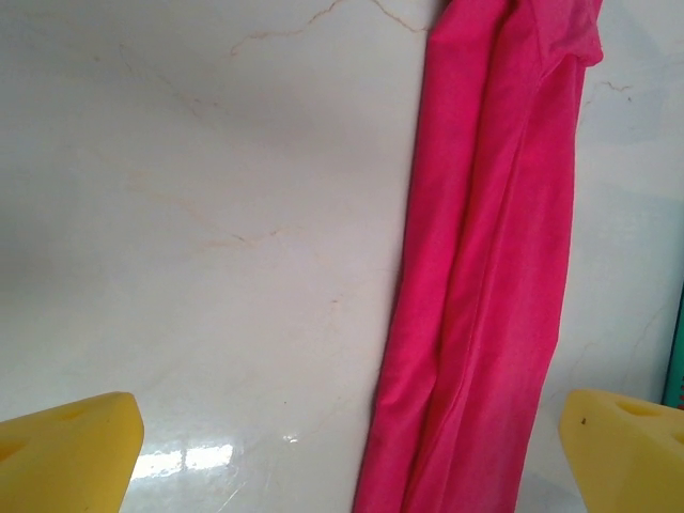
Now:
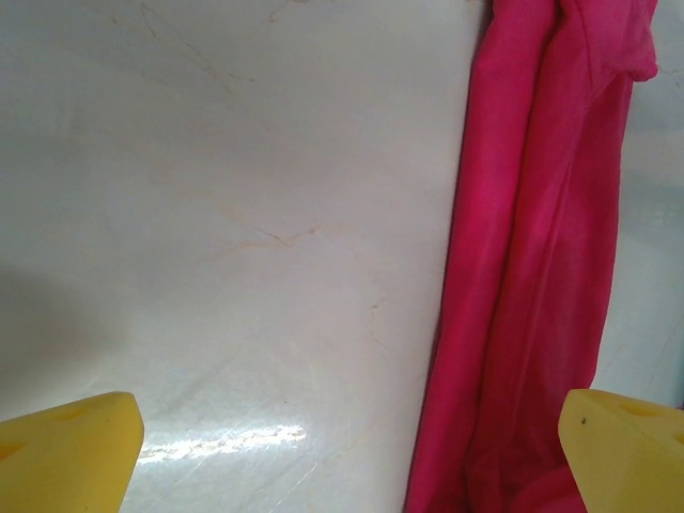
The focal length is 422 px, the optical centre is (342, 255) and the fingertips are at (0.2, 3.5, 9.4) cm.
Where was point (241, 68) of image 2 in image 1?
[205, 94]
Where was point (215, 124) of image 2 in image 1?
[183, 141]
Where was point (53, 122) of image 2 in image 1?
[44, 142]
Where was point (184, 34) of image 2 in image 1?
[156, 68]
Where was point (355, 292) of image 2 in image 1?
[315, 287]
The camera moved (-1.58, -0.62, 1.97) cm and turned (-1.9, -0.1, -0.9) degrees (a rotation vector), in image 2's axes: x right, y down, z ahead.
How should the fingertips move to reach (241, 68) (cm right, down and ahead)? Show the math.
In image 1: (205, 94)
Lens distortion: small
Without the rotation = (205, 94) rotated by (1.9, 0.1, 0.9) degrees = (207, 76)
Shift in x = 207 - 241 = -34 px
Pixels from centre = 207 - 342 = -135 px
Depth = (focal length · move right - pixels from centre · move ahead) / shift = (422 · (-1.58) - (-135) · 1.97) / (-34) = (-666.76 - (-265.95)) / (-34) = -400.81 / (-34) = 11.8 cm
Right of the camera = (x - centre x) · depth / focal length = (241 - 342) · 11.8 / 422 = -2.8 cm
Down from the camera = (y - centre y) · depth / focal length = (68 - 255) · 11.8 / 422 = -5.2 cm
Offset = (right, down, depth) - fingertips = (-2.8, -5.2, 11.8) - (0.2, 3.5, 9.4) = (-3.0, -8.7, 2.4) cm
Would the fingertips close on that exact spot? no
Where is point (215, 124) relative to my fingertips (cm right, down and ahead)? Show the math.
In image 1: (183, 141)
Lens distortion: small
Without the rotation = (183, 141) rotated by (1.9, 0.1, 0.9) degrees = (184, 123)
Shift in x = 184 - 215 = -31 px
Pixels from centre = 184 - 342 = -158 px
Depth = (focal length · move right - pixels from centre · move ahead) / shift = (422 · (-1.58) - (-158) · 1.97) / (-31) = (-666.76 - (-311.26)) / (-31) = -355.5 / (-31) = 11.5 cm
Right of the camera = (x - centre x) · depth / focal length = (215 - 342) · 11.5 / 422 = -3.5 cm
Down from the camera = (y - centre y) · depth / focal length = (124 - 255) · 11.5 / 422 = -3.6 cm
Offset = (right, down, depth) - fingertips = (-3.5, -3.6, 11.5) - (0.2, 3.5, 9.4) = (-3.7, -7.1, 2.1) cm
Would the fingertips close on that exact spot? no
